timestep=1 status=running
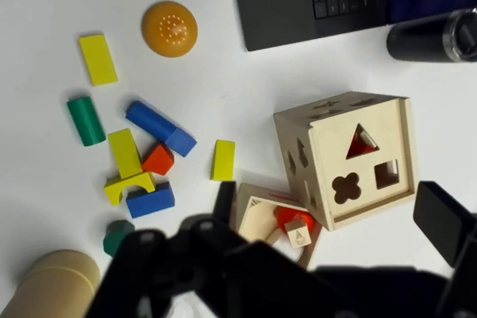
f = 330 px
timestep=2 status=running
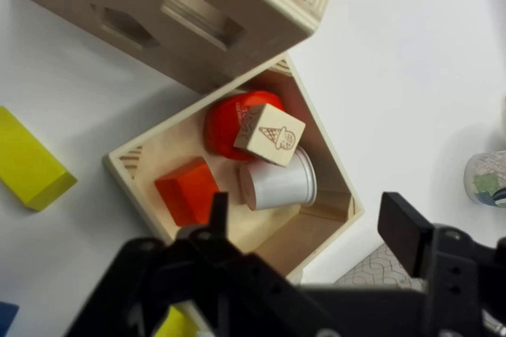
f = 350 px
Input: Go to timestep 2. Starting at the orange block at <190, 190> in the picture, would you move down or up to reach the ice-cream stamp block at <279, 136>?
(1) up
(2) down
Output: (1) up
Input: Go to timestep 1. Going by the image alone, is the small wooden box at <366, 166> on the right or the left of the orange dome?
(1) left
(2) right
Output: (2) right
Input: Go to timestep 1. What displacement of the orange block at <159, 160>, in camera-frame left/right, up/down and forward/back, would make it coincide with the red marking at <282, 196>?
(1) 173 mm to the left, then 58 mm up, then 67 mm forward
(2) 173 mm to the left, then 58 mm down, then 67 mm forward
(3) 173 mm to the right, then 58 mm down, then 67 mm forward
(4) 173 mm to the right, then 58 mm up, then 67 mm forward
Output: (3) 173 mm to the right, then 58 mm down, then 67 mm forward
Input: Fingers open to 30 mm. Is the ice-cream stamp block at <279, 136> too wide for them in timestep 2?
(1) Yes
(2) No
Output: (1) Yes
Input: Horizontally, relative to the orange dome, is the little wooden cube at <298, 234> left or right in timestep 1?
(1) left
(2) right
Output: (2) right
